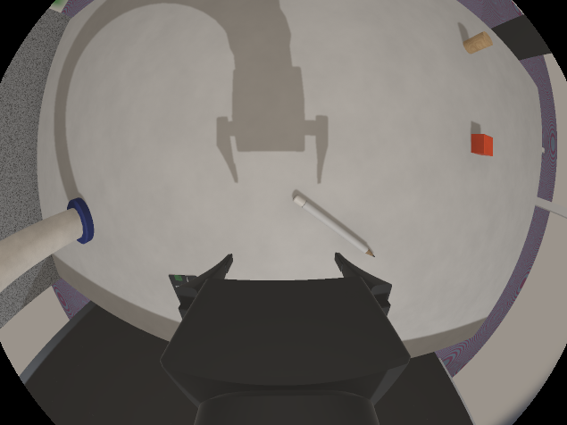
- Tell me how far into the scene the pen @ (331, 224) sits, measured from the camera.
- 0.212 metres.
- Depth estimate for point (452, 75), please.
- 0.155 metres.
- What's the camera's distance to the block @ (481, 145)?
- 0.160 metres.
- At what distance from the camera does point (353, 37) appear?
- 0.156 metres.
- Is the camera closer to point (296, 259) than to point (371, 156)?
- Nope.
